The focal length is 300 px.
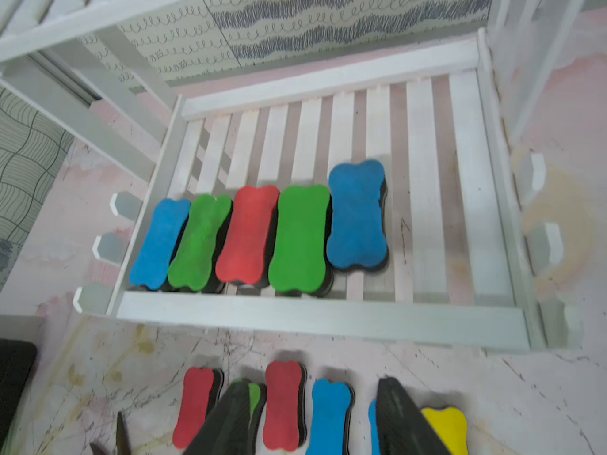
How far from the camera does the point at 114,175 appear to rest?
54.3cm

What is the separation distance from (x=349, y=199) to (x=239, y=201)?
3.31 inches

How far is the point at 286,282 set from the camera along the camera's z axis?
18.8cm

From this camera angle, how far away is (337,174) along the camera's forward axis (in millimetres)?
206

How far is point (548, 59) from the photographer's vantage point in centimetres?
13.1

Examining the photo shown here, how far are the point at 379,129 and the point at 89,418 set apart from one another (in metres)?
0.460

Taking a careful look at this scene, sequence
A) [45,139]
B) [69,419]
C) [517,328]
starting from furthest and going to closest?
[45,139] → [69,419] → [517,328]

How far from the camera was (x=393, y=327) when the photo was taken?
0.168 m

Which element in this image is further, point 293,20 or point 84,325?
point 293,20

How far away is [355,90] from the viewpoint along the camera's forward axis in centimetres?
25.5

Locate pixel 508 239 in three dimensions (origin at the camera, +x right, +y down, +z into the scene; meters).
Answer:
(0.118, 0.006, 0.168)

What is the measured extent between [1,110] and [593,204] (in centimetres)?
90.6

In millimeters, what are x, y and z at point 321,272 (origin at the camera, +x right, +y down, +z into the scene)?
(11, 26, 183)

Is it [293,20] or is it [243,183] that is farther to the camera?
[293,20]

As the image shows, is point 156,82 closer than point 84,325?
Yes

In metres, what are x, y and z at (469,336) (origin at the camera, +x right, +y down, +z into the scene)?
(0.087, 0.053, 0.154)

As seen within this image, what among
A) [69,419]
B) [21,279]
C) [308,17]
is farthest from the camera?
[21,279]

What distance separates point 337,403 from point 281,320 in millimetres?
135

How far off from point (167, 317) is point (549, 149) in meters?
0.402

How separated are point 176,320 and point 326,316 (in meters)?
0.111

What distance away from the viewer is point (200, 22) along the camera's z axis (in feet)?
1.650

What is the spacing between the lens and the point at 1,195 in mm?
561

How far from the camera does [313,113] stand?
260 millimetres
